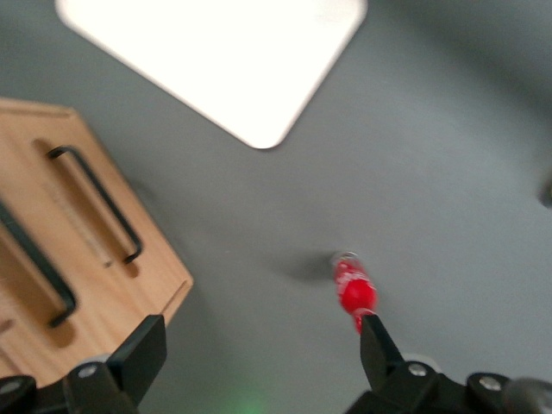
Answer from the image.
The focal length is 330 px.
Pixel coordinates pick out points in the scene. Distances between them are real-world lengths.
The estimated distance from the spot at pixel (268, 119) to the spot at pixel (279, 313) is 13 in.
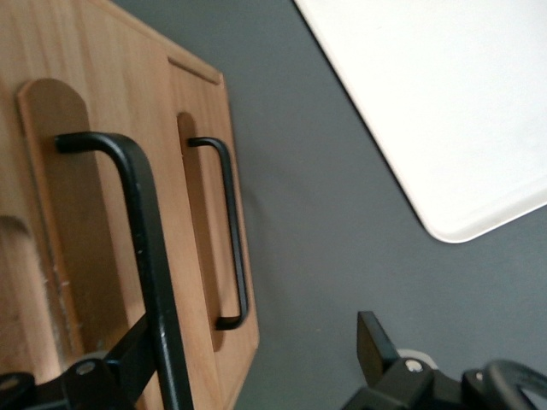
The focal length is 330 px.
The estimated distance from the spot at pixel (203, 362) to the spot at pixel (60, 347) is 6 in.
